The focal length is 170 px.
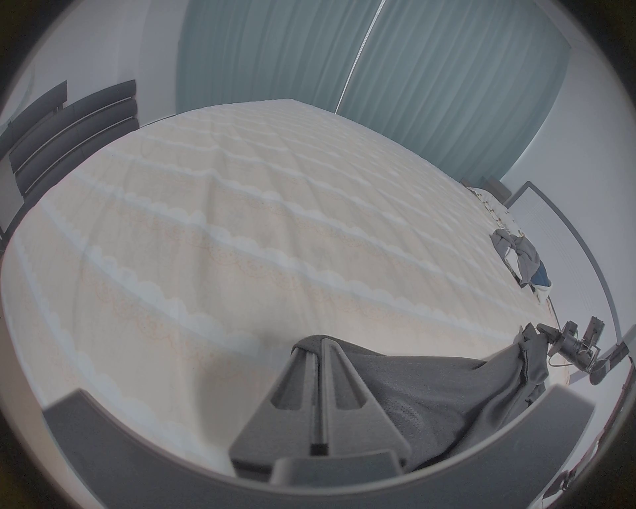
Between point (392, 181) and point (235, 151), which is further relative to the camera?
point (392, 181)

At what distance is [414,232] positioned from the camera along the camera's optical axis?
0.858 feet

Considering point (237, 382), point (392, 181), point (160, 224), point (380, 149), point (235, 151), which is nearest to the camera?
point (237, 382)

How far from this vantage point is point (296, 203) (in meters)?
0.206

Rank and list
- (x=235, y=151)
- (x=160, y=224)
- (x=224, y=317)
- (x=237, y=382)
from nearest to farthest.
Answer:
(x=237, y=382)
(x=224, y=317)
(x=160, y=224)
(x=235, y=151)

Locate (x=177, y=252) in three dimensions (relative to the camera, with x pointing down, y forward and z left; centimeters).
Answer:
(-0.2, 12.1, 11.8)

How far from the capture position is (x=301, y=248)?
16.7cm

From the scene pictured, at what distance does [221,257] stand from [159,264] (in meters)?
0.053

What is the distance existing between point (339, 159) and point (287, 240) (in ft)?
0.908

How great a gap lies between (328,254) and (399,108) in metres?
1.535

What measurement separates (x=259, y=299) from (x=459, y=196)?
3.216ft

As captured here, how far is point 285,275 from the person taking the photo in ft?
0.477

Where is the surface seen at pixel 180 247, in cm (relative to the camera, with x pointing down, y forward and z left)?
(-0.7, 12.4, 11.8)

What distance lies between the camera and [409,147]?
1.210 m

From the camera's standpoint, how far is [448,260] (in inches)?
9.94

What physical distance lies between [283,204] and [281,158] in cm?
12.9

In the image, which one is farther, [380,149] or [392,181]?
[380,149]

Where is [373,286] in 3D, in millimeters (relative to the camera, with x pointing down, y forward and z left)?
(32, 168, -56)

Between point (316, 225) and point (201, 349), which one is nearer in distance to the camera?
point (201, 349)

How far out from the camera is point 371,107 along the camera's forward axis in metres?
1.045

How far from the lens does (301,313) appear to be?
130 millimetres

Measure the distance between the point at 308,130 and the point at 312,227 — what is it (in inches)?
16.20

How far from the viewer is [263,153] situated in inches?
10.35
